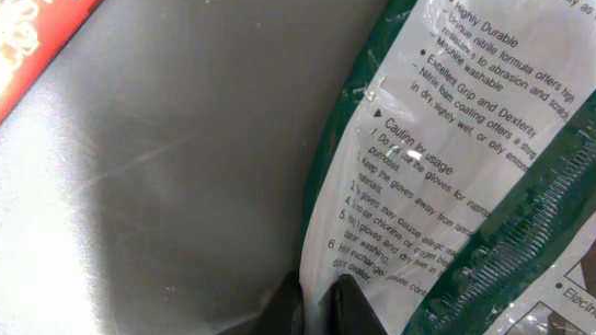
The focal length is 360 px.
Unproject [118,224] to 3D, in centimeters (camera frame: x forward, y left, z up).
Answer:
(8.6, 4.2, -1.4)

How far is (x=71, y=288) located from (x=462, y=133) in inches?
3.99

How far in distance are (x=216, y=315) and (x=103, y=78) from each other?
0.207 feet

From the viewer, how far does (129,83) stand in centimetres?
8.2

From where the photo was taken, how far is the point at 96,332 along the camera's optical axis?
3.47 inches

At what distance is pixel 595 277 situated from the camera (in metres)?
0.090

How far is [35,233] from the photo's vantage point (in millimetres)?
83

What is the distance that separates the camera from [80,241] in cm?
8.5

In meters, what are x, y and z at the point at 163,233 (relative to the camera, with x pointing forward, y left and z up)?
(0.088, 0.032, -0.016)

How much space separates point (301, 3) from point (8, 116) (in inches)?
2.70

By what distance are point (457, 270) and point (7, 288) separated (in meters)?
0.106

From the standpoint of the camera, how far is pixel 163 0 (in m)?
0.080

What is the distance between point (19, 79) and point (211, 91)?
0.038 metres

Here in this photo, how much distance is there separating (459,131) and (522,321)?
54 mm

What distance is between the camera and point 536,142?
8.7 cm

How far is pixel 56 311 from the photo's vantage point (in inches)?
3.40

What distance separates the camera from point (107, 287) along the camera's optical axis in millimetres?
87

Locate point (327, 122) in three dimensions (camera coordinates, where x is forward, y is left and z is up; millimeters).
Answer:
(90, -7, 12)
